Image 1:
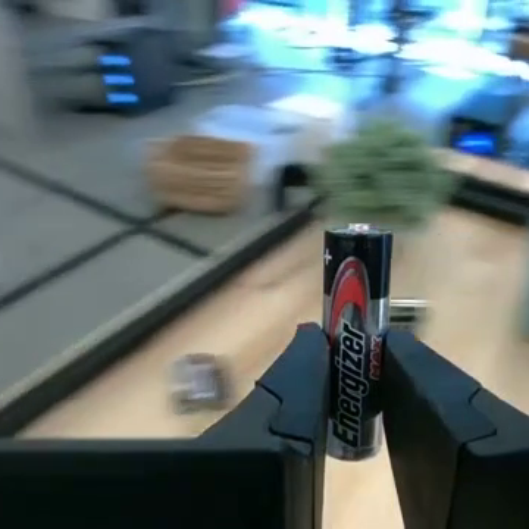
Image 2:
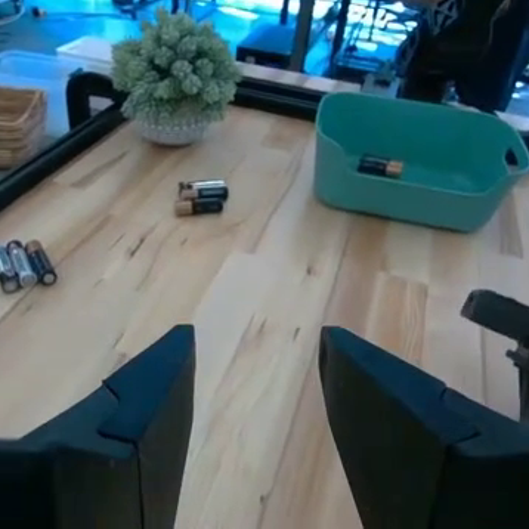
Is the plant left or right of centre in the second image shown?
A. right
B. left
B
